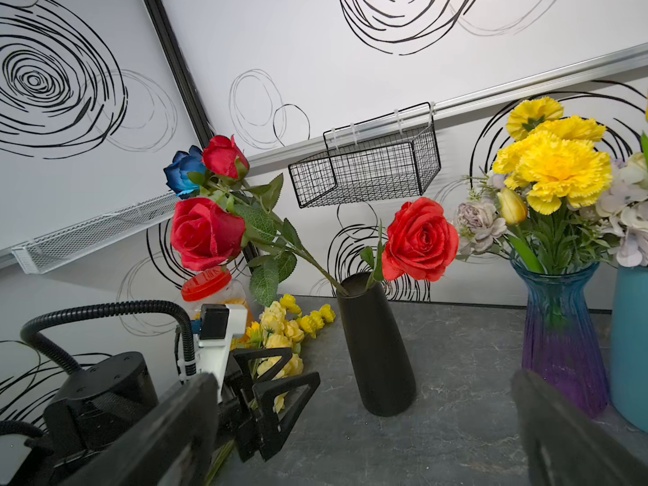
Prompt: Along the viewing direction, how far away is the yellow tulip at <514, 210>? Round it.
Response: 38 centimetres

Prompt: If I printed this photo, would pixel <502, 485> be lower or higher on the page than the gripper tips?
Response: lower

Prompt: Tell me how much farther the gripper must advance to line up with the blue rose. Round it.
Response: 32 centimetres

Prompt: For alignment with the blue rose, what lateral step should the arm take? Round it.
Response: left 24 centimetres

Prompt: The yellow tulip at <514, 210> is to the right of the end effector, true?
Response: yes

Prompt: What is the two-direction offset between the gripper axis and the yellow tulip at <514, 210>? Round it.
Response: right 18 centimetres and down 8 centimetres

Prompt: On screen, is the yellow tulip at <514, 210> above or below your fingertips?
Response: above

